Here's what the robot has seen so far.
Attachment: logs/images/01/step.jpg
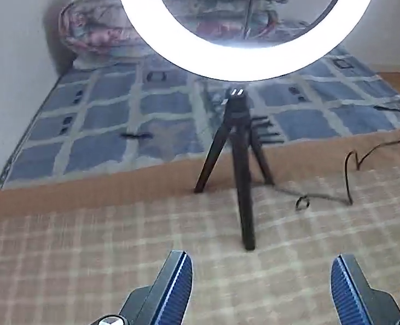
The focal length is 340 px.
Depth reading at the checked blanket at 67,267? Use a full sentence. The distance from the camera to the checked blanket at 67,267 is 42 cm.
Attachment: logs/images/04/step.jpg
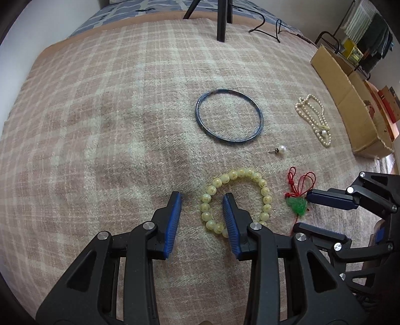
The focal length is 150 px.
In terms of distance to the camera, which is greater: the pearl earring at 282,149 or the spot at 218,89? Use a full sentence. Between the pearl earring at 282,149 and the spot at 218,89, the greater distance from the camera belongs to the spot at 218,89.
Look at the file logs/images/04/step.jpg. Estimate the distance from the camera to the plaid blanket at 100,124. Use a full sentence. The estimated depth of the plaid blanket at 100,124 from the camera is 13 cm.
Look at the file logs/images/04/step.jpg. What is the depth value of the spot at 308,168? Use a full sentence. The camera's distance to the spot at 308,168 comes out to 14 cm.
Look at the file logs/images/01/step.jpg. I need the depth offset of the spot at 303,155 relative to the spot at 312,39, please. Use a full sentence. The extra depth of the spot at 303,155 over the spot at 312,39 is 25 cm.
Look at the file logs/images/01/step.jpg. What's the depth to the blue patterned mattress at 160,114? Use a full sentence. The blue patterned mattress at 160,114 lies at roughly 76 cm from the camera.
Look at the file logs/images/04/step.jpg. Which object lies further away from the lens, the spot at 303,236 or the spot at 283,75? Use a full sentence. Given the spot at 303,236 and the spot at 283,75, the farther one from the lens is the spot at 283,75.
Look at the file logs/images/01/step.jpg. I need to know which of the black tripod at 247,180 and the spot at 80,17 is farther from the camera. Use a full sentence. Out of the black tripod at 247,180 and the spot at 80,17, the one further from the camera is the spot at 80,17.
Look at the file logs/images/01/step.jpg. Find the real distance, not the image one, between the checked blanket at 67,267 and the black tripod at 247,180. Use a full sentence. The checked blanket at 67,267 and the black tripod at 247,180 are 27 cm apart.
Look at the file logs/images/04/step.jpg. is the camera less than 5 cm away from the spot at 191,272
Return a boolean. False
